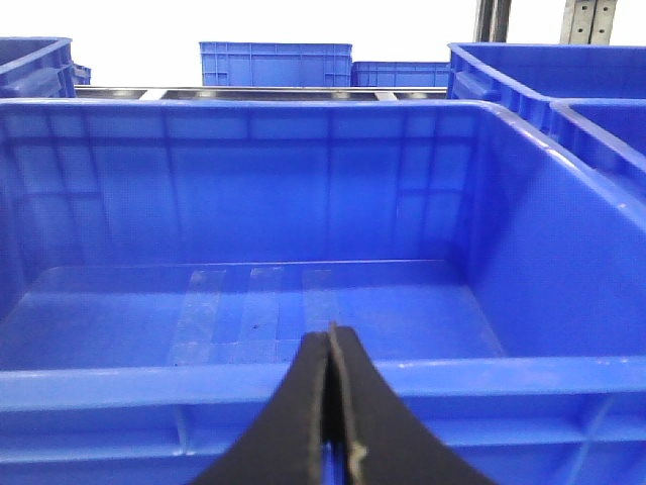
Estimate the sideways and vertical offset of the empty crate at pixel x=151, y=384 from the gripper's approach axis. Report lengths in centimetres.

Shift 5.2 centimetres to the left and 2.3 centimetres down.

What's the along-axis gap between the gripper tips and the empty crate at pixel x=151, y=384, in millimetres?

I'd say 24 millimetres.

